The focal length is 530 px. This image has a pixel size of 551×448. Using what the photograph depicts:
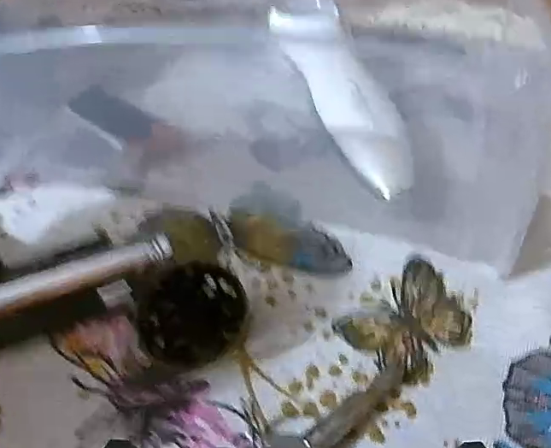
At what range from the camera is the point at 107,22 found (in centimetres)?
34.9

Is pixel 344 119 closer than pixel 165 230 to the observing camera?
Yes

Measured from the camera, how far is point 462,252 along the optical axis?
0.563 ft

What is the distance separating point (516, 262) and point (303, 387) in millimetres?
88

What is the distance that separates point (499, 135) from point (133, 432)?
13.1 centimetres

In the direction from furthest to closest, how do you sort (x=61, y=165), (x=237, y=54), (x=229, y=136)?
(x=61, y=165) > (x=229, y=136) > (x=237, y=54)

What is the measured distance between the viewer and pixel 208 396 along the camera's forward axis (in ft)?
0.46

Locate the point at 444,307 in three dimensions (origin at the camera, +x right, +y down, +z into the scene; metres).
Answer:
(0.053, 0.025, 0.159)

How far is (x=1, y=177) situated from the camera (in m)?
0.23

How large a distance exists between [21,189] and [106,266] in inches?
3.51

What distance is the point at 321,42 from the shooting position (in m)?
0.14

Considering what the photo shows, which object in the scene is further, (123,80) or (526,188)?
(123,80)

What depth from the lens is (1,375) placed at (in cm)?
14.9

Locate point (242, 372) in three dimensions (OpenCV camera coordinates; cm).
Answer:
(-1.0, 4.2, 14.6)

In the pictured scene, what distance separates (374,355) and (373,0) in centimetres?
23.1

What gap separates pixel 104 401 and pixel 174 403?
2.1 centimetres

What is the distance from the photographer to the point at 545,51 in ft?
0.42

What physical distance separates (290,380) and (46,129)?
0.14 metres

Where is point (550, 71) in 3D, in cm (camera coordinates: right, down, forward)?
(7.0, -4.3, 12.1)

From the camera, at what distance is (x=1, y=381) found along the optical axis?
5.81 inches

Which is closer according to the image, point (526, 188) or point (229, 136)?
point (526, 188)

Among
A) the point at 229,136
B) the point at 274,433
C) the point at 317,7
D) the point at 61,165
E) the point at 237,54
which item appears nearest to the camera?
the point at 274,433

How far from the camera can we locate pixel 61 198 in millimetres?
213
